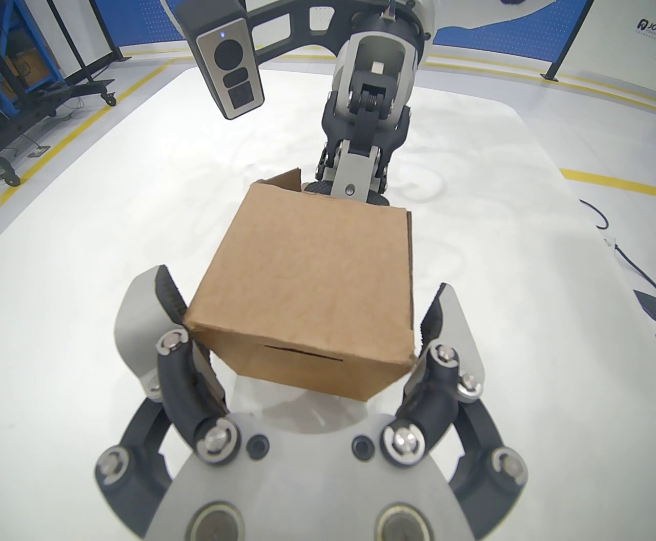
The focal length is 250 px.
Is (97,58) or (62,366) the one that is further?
(97,58)

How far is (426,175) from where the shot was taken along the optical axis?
27.3cm

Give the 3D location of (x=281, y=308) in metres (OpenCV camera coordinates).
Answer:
(-0.012, 0.012, 0.088)

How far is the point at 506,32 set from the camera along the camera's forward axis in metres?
1.956

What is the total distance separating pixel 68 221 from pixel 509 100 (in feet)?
8.799

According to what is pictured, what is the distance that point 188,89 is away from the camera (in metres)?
0.382

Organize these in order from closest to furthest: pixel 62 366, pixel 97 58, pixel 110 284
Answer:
pixel 62 366
pixel 110 284
pixel 97 58

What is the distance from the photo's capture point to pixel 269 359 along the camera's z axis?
0.105 meters

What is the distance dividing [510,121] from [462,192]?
9.61 inches

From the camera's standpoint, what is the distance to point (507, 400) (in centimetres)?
14.6

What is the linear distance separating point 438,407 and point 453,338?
2.9 cm

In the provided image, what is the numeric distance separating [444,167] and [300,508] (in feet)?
1.092

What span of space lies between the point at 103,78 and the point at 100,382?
11.307 feet

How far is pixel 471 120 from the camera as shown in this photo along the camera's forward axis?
358 millimetres

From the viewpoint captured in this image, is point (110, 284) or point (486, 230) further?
point (486, 230)

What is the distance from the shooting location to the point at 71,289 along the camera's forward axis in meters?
0.178

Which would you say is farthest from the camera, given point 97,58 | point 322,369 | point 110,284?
point 97,58

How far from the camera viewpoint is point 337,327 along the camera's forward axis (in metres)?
0.085

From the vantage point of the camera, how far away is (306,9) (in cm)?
15.3

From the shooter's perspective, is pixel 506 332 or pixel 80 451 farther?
pixel 506 332

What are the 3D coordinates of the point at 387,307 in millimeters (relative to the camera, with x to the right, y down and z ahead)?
(27, 12, 89)

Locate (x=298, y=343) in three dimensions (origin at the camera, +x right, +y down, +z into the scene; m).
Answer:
(-0.005, 0.023, 0.083)

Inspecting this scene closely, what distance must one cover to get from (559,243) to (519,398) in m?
0.173
